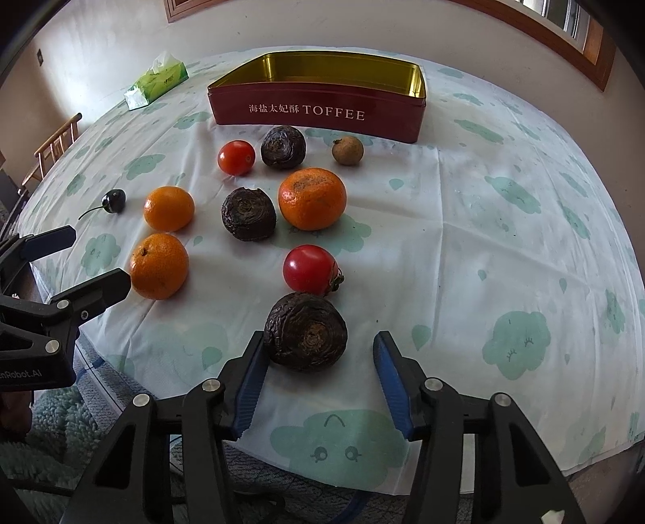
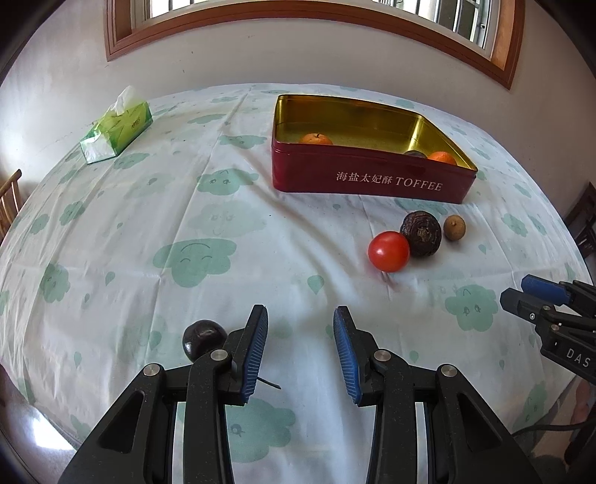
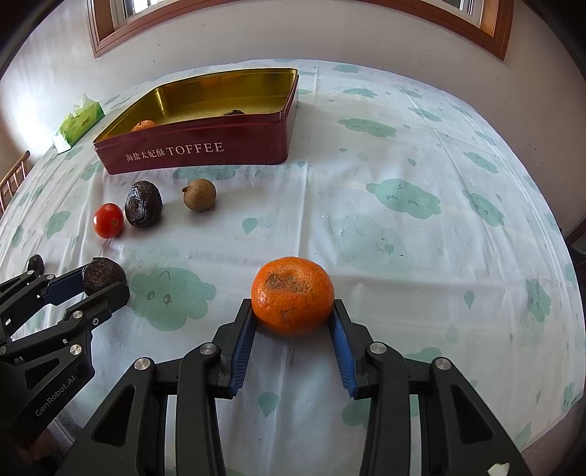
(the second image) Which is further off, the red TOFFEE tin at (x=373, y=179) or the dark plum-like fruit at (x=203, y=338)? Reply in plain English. The red TOFFEE tin sits farther back.
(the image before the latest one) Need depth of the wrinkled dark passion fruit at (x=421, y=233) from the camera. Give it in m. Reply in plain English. Roughly 0.17 meters from the viewpoint.
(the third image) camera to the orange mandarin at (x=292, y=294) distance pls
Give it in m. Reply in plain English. Depth: 0.10 meters.
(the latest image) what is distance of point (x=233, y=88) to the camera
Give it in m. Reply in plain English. About 0.27 meters from the camera.
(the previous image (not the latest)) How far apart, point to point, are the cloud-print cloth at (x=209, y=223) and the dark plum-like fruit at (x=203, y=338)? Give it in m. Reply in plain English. That's roughly 0.11 meters.
